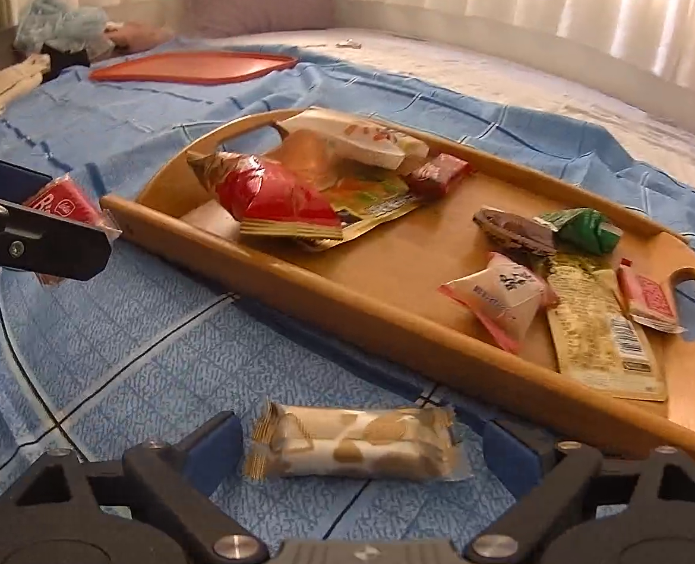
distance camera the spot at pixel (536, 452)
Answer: 0.088 m.
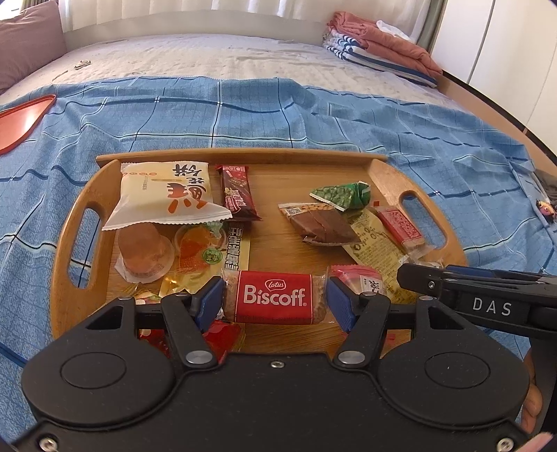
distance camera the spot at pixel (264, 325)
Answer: 0.168 m.
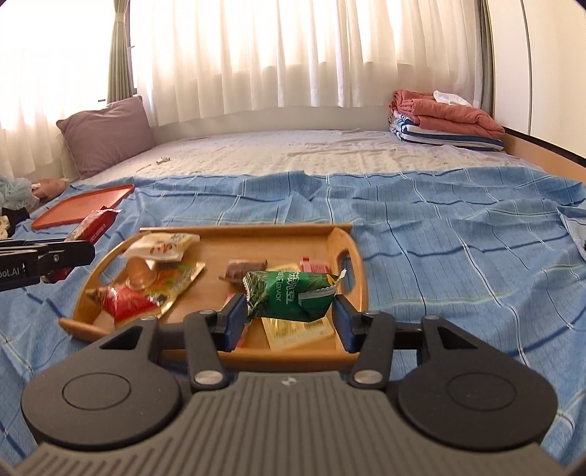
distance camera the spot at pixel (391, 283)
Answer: 0.315 m.
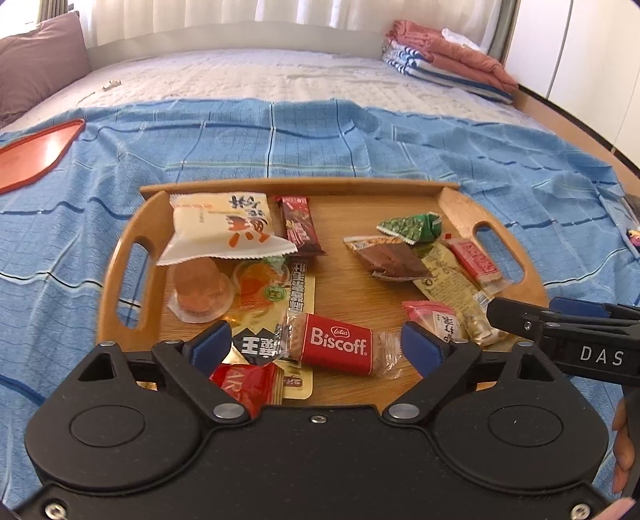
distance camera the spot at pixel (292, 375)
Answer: 0.169 m.
